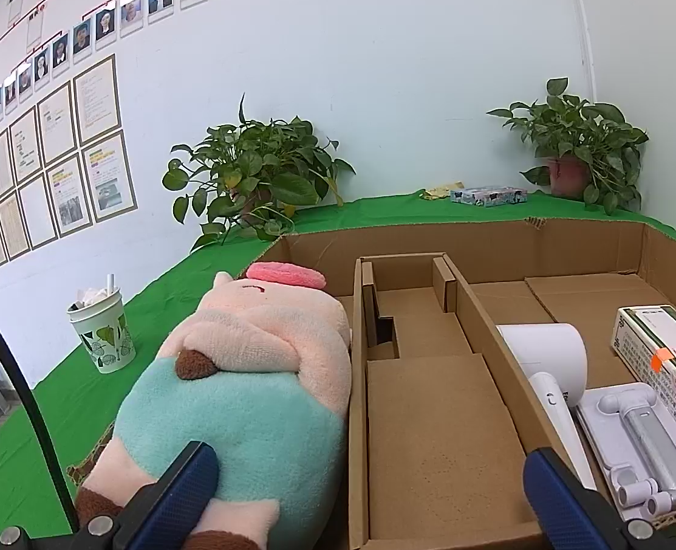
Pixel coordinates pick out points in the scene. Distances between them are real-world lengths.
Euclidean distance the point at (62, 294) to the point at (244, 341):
1.548 m
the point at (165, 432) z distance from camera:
0.111 m
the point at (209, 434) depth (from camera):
0.112 m
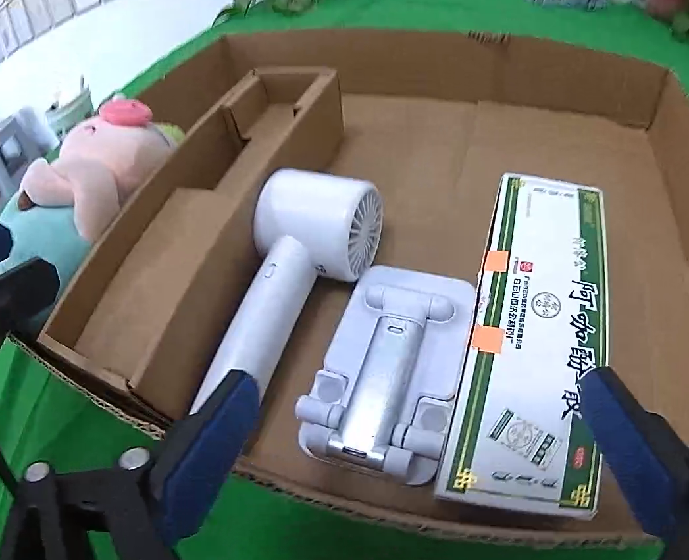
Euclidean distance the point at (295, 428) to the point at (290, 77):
0.273 m
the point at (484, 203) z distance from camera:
0.275 m
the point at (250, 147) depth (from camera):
0.294 m
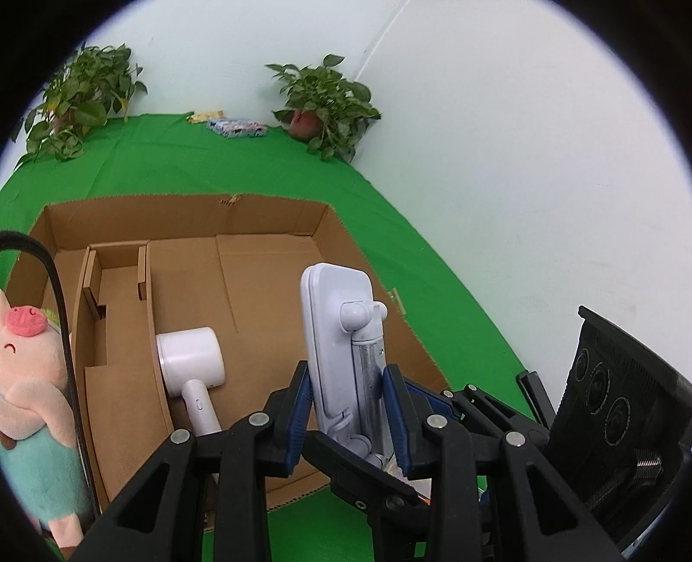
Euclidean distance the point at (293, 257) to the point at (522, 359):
0.567 m
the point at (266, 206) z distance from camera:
0.346 m
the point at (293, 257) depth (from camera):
0.386 m
